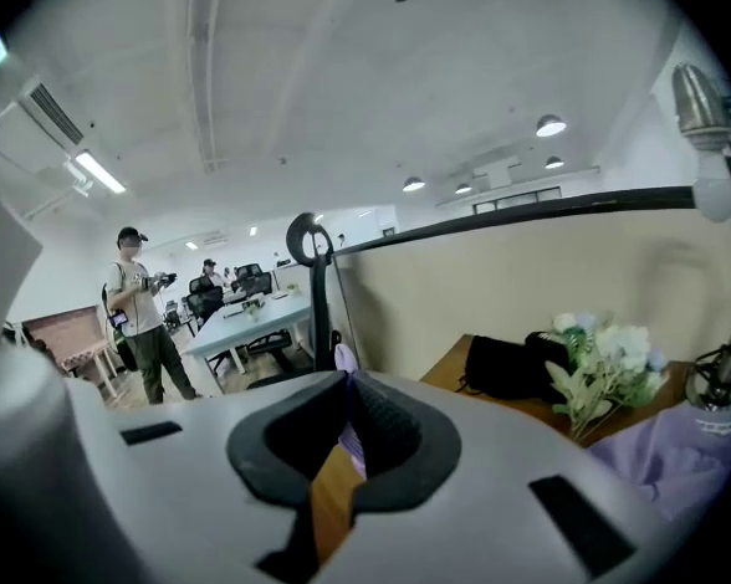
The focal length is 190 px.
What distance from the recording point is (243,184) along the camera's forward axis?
283.0 cm

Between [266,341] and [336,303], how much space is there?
47.7 cm

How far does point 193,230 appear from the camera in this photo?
9.042ft

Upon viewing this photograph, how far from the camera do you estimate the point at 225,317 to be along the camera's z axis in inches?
47.32

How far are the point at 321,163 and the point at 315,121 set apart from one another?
0.96 meters

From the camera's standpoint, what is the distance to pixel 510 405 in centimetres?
22.9

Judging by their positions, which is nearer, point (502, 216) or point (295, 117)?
point (502, 216)

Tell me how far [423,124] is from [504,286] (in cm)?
403.3

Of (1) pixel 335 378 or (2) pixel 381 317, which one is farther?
(2) pixel 381 317

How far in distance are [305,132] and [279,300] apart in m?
3.08

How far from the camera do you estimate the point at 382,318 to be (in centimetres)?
72.1

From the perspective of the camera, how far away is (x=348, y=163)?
355.8 centimetres

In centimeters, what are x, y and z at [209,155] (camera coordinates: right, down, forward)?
(-263.8, -230.7, 210.3)

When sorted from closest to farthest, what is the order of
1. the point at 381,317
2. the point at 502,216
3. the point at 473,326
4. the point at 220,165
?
the point at 502,216 < the point at 473,326 < the point at 381,317 < the point at 220,165

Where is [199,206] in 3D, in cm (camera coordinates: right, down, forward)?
(-317.9, -161.2, 261.3)

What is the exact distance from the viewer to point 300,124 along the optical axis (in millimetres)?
2332

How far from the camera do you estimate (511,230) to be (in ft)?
1.00
